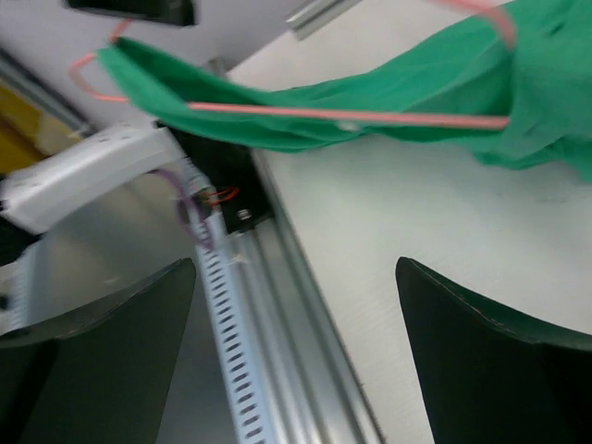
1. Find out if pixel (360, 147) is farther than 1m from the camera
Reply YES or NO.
NO.
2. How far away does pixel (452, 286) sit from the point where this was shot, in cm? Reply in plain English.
From the viewpoint of this photo, pixel (452, 286) is 11cm away.
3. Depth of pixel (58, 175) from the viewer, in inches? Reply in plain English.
Seen from the camera, pixel (58, 175) lies at a depth of 15in.
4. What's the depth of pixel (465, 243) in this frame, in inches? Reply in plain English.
Pixel (465, 243) is at a depth of 13in.
